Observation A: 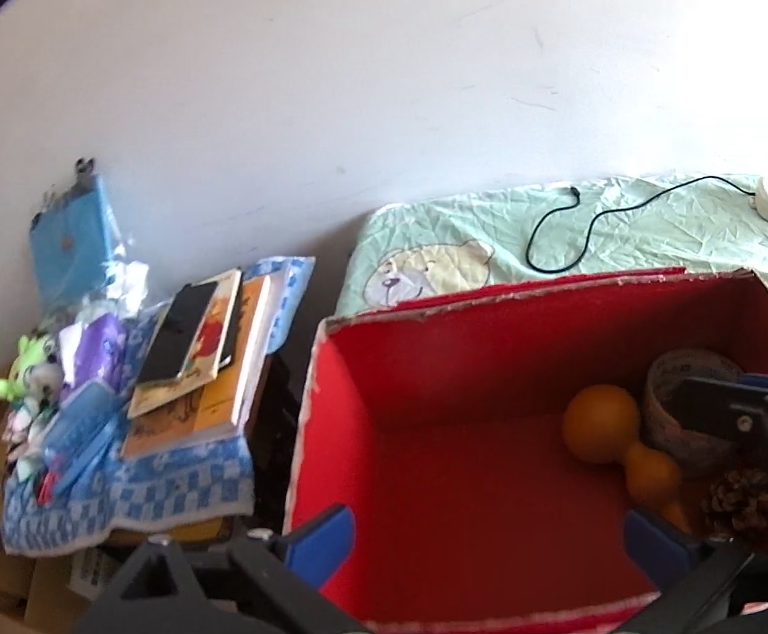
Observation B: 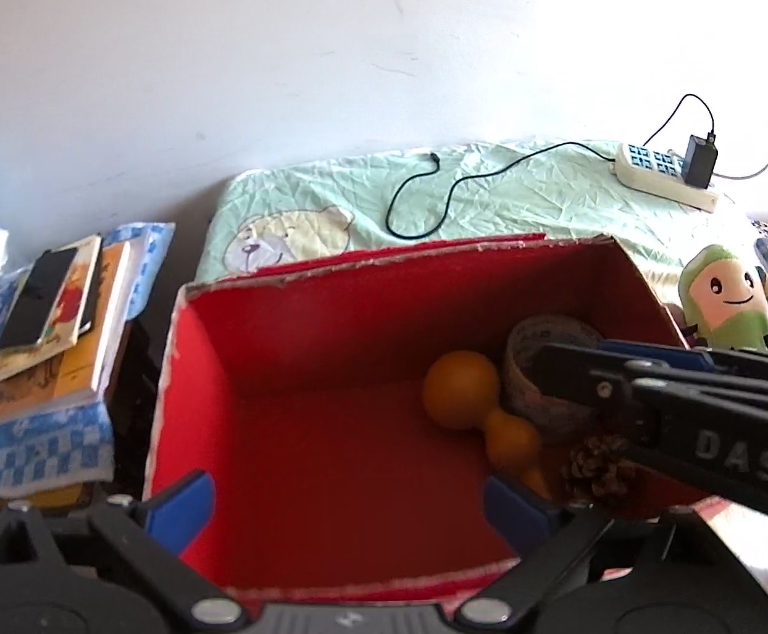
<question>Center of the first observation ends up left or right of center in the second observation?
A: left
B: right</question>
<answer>A</answer>
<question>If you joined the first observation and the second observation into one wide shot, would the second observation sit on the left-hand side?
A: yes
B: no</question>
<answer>B</answer>
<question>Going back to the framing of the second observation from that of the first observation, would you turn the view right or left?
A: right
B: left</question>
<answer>A</answer>
